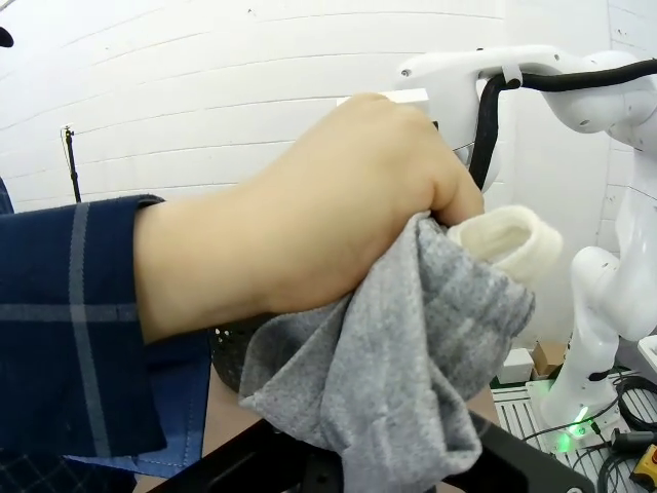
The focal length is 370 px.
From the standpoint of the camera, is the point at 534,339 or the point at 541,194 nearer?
the point at 541,194

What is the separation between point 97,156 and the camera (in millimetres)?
1743

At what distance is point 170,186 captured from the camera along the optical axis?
176.2cm

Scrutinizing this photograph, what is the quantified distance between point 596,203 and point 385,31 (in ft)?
4.267

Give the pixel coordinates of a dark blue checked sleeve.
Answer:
(82, 318)

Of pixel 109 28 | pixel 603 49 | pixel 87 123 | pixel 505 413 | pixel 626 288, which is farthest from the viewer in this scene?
pixel 87 123

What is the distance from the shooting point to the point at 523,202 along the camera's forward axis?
60.69 inches

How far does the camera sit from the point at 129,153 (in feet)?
5.646

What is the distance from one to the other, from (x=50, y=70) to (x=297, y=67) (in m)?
1.518

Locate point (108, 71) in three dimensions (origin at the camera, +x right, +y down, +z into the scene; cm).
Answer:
(-115.5, -94.6, 156.4)

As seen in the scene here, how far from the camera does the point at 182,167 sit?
172.4cm

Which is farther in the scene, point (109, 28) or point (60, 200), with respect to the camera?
point (60, 200)

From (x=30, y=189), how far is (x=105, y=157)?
760mm

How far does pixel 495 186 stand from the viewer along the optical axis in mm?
1540

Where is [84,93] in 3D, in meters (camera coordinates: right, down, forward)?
(-1.336, -0.863, 1.614)

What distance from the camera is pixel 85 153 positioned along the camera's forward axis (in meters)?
1.741

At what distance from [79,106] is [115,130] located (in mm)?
313

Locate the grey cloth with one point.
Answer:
(395, 359)

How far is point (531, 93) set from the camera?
4.436 feet
